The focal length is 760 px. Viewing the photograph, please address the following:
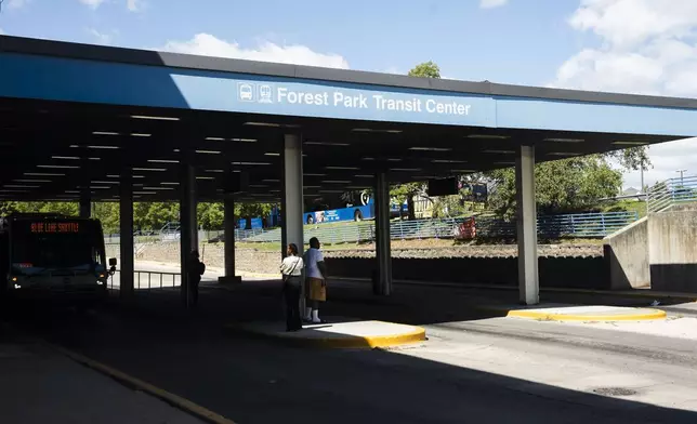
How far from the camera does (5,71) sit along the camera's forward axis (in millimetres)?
12273

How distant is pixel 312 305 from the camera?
17.0m

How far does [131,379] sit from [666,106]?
1480cm

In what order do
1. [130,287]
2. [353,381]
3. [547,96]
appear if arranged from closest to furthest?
[353,381] → [547,96] → [130,287]

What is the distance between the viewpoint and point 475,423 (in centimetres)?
763

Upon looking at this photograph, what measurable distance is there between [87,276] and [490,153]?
41.4ft

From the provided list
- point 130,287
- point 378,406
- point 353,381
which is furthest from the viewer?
point 130,287

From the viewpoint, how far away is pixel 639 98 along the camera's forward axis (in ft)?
61.1

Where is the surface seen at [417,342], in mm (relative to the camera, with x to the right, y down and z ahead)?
(1299, 2465, 14305)

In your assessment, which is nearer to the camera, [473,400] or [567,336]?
[473,400]

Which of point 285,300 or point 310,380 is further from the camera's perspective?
point 285,300

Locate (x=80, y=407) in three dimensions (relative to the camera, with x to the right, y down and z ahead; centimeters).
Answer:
(-301, 219, 850)

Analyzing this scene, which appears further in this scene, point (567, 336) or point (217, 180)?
point (217, 180)

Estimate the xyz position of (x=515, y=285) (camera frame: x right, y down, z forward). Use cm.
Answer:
(702, 307, 3180)

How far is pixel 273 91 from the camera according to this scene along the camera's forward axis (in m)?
14.8

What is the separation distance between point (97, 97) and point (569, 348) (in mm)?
9207

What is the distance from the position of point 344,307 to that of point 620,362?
1286 centimetres

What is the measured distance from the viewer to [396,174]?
98.6ft

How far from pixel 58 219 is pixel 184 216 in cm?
496

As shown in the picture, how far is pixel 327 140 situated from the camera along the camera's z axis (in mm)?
19547

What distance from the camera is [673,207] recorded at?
1102 inches

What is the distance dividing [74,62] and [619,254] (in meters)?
21.5

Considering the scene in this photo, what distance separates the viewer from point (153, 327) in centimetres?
1848
